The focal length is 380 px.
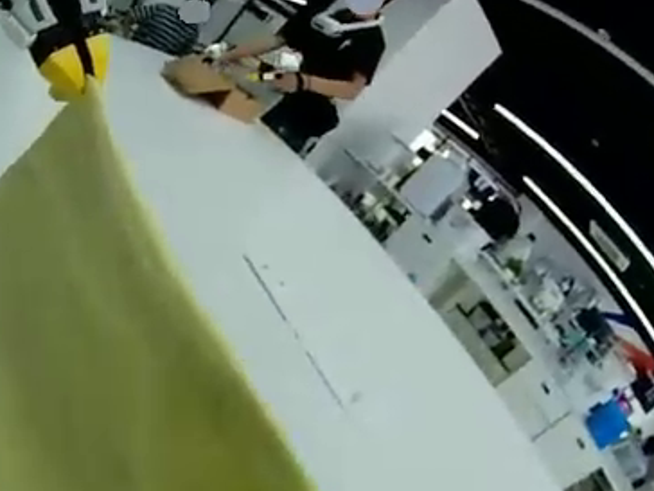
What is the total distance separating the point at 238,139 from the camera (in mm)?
1056

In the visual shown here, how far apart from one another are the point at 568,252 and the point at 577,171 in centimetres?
209.6

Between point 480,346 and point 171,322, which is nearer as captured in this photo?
point 171,322

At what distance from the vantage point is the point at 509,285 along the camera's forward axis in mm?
4735

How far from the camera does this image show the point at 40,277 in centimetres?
17.5

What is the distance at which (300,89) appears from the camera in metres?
1.419

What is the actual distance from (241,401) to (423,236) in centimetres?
232.9

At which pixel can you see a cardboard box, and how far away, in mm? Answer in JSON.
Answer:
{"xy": [207, 72], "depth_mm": 1175}

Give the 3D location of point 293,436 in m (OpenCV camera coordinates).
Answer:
(-0.032, 0.184, 0.335)

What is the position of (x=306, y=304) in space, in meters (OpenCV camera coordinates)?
(-0.030, 0.088, 0.558)

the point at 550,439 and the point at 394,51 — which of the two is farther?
the point at 394,51

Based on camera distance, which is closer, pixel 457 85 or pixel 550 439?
pixel 550 439

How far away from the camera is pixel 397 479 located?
37.8 centimetres

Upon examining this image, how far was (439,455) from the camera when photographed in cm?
47.3

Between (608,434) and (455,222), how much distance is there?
166.8 cm

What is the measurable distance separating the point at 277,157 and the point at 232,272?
2.394 ft

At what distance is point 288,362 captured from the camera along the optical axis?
424mm

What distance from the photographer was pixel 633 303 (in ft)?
16.118
